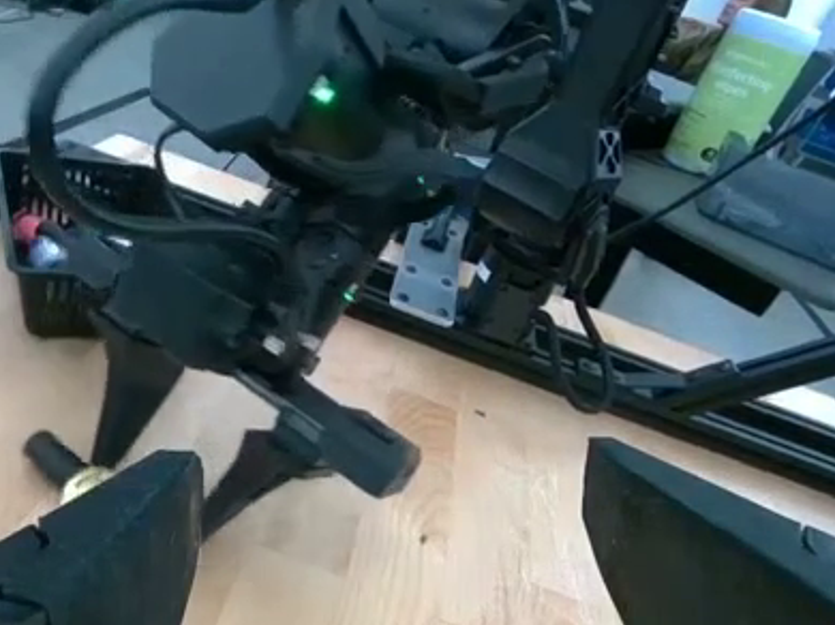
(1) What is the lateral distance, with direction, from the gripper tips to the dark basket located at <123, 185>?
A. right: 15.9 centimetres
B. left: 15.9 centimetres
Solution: B.
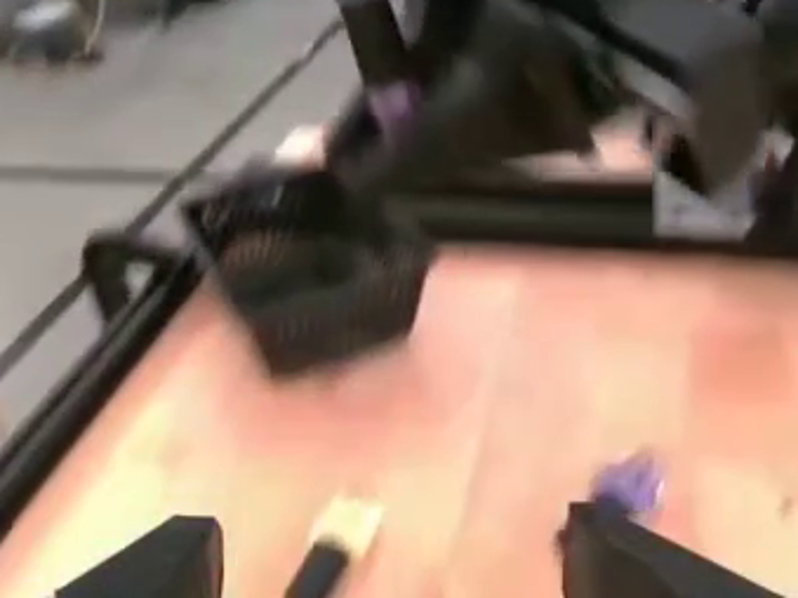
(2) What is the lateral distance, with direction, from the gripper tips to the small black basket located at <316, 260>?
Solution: Left: 1.4 centimetres
